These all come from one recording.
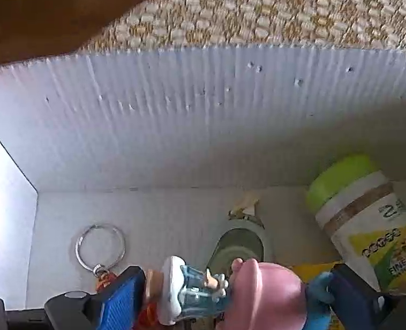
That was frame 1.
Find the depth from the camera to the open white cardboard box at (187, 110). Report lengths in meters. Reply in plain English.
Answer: 0.178 m from the camera.
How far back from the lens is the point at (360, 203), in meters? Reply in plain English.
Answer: 0.182 m or so.
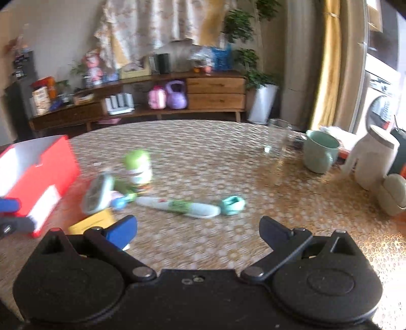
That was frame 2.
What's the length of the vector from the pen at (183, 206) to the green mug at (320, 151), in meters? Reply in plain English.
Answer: About 0.287 m, straight-line.
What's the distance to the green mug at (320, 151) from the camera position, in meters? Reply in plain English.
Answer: It's roughly 0.325 m from the lens.
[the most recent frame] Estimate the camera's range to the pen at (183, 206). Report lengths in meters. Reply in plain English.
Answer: The depth is 0.270 m.
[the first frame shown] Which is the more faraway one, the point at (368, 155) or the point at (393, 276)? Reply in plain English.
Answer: The point at (368, 155).
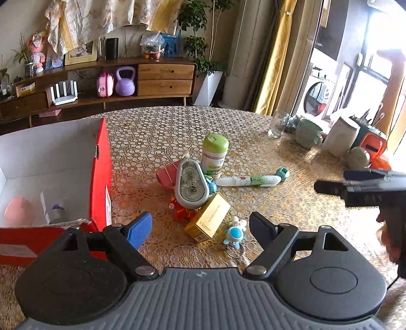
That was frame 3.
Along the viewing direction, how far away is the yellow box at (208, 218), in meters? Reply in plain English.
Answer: It's about 0.247 m away.
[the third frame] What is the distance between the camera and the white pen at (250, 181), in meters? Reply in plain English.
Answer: It's 0.348 m away.
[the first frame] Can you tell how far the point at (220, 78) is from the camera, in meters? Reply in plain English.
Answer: It's 0.163 m away.
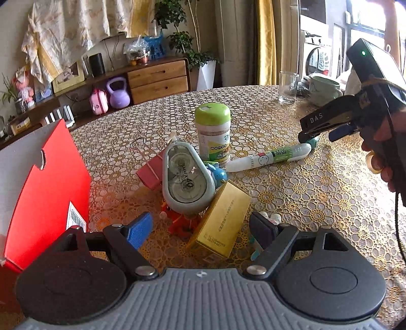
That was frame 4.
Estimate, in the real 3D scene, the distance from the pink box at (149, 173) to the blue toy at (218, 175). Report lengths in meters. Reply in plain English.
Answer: The distance is about 0.074 m.
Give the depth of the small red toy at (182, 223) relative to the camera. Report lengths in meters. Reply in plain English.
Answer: The camera is 0.176 m from the small red toy at (182, 223).
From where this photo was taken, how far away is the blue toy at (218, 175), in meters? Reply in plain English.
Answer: Looks like 0.198 m.
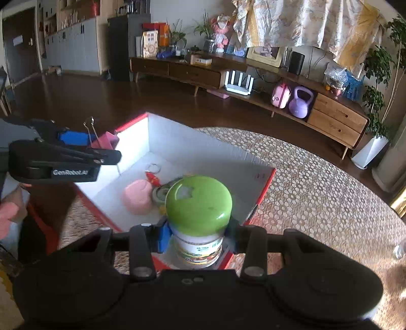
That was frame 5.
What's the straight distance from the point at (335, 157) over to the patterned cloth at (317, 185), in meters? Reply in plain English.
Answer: About 1.296 m.
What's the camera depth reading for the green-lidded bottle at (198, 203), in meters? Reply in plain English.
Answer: Roughly 0.099 m.
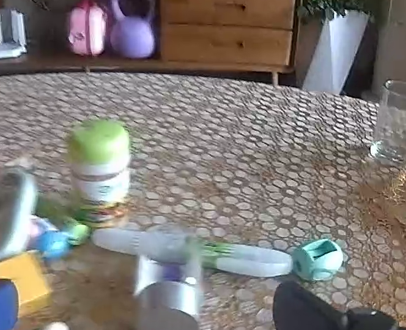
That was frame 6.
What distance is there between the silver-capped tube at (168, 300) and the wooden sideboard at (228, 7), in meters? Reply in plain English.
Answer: The distance is about 1.421 m.
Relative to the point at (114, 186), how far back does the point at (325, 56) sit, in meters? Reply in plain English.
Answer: That's about 1.329 m.
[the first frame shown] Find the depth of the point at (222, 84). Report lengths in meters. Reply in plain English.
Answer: 0.166 m from the camera.
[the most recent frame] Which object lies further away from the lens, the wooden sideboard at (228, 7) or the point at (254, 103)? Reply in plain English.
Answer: the wooden sideboard at (228, 7)
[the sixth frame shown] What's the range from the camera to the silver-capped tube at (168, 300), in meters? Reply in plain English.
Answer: 0.233 m or so.
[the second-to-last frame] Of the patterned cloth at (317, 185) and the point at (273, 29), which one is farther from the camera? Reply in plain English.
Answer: That would be the point at (273, 29).
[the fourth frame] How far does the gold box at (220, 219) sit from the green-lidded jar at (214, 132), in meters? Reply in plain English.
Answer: About 0.109 m, straight-line.
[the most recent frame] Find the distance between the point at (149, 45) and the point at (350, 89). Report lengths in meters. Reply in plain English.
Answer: It's about 0.833 m.
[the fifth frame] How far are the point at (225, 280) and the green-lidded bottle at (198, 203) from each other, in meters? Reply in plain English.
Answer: About 0.051 m, straight-line.
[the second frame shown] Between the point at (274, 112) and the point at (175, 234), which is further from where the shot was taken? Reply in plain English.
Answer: Probably the point at (274, 112).
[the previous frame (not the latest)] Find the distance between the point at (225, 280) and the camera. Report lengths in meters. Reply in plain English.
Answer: 0.053 m.
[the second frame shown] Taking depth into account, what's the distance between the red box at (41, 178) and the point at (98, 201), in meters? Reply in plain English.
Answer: My estimate is 0.129 m.
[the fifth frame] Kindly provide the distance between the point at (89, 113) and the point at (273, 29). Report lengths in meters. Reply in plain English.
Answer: About 1.755 m.
